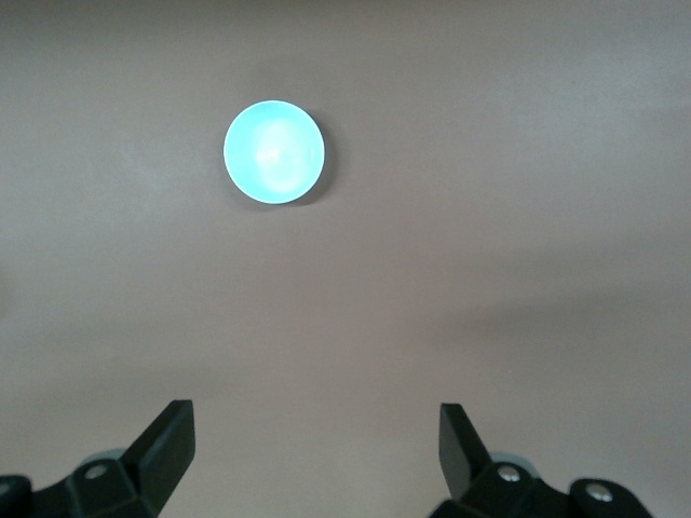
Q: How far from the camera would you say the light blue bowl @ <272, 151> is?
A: 20.8 inches
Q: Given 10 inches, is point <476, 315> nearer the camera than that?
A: no
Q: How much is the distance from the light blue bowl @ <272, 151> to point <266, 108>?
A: 2.1 inches
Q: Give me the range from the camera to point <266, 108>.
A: 19.8 inches
